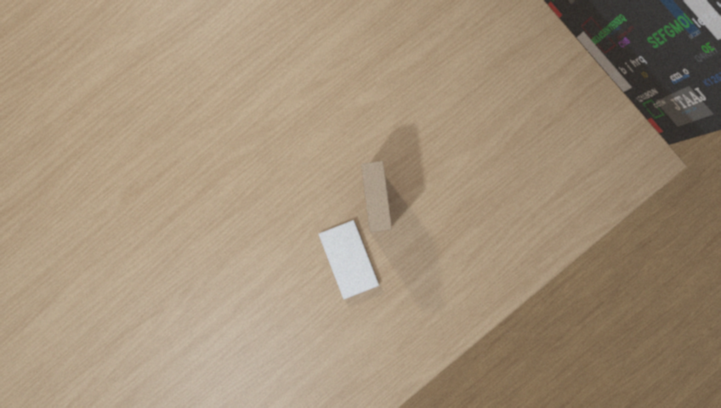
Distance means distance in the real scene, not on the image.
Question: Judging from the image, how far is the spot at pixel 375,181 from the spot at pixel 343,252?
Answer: 5.7 inches

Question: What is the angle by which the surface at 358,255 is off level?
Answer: 0°

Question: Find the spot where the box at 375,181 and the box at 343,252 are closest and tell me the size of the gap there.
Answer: 0.6 inches

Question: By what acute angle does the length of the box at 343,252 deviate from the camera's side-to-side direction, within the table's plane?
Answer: 69°

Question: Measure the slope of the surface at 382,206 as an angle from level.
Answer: 0°

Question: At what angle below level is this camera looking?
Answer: 87°

